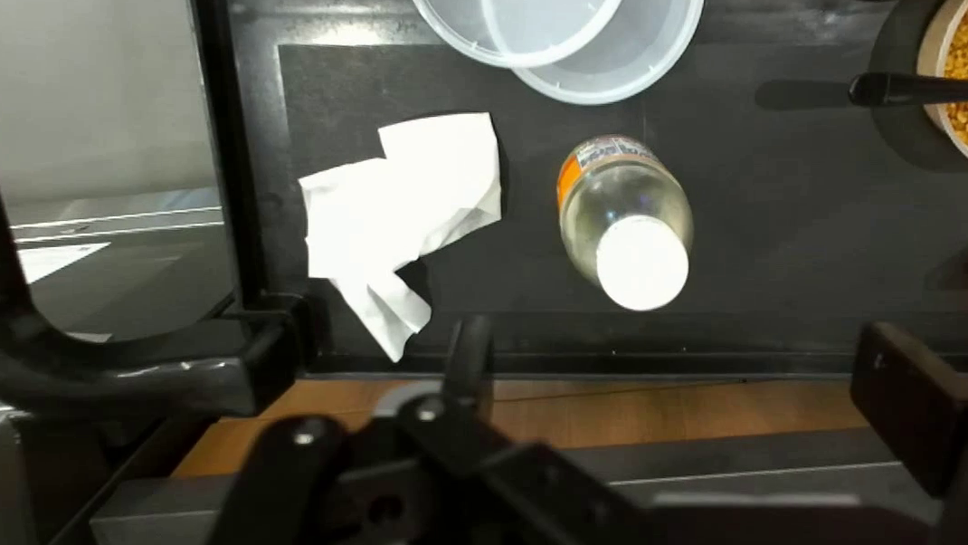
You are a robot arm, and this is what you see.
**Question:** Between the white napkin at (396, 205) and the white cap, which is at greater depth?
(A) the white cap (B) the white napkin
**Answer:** B

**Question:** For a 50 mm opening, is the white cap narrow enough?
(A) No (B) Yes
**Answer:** B

